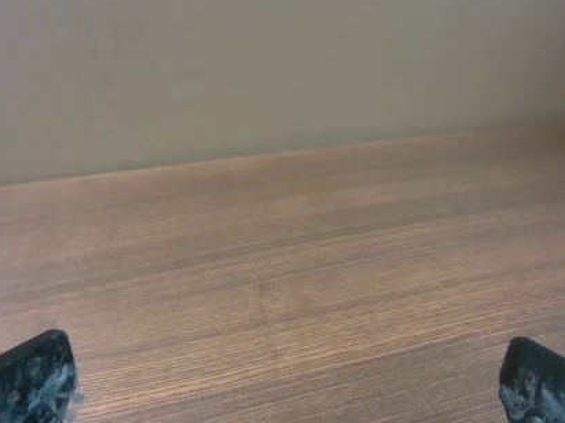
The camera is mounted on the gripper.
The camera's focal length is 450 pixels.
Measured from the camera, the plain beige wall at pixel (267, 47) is 0.583 metres away.
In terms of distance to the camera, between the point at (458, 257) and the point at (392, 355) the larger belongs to the point at (458, 257).
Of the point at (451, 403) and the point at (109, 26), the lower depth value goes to the point at (451, 403).
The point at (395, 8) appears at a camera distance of 0.596 metres.
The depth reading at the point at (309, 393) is 0.296 metres.
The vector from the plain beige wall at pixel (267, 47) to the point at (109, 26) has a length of 0.195 metres.
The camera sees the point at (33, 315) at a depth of 0.368 metres.
